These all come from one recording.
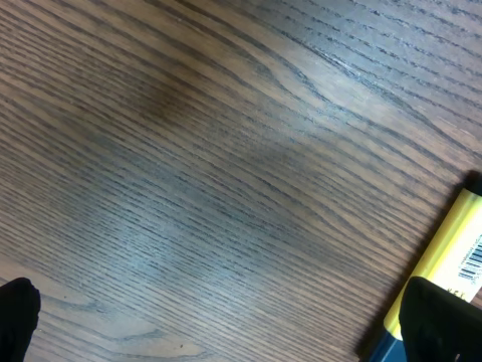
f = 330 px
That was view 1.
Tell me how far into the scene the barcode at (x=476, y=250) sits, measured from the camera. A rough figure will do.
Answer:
0.14 m
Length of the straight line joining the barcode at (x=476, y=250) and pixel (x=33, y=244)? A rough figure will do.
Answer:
0.21 m
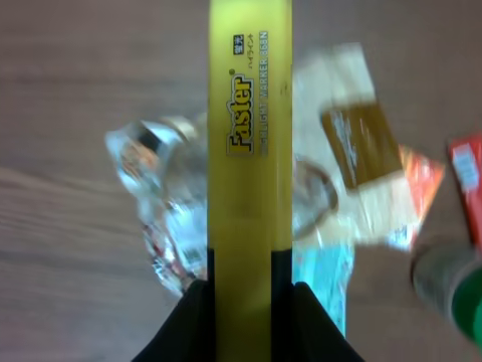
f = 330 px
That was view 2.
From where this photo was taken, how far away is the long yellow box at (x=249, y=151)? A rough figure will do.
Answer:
0.09 m
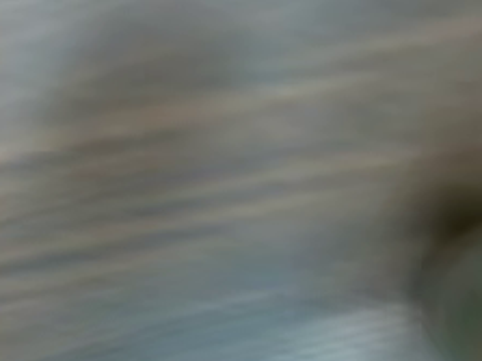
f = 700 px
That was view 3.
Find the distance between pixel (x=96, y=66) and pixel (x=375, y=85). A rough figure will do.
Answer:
0.08 m
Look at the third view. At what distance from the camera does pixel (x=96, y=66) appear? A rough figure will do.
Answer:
0.21 m
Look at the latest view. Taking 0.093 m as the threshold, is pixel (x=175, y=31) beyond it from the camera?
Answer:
yes
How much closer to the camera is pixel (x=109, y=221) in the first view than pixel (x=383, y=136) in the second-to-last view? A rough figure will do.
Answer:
0.11 m
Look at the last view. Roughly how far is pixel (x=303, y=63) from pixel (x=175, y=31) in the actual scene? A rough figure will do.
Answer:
0.04 m
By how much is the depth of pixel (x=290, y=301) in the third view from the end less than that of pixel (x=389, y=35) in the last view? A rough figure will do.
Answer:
0.05 m
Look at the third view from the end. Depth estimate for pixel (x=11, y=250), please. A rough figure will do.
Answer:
0.16 m
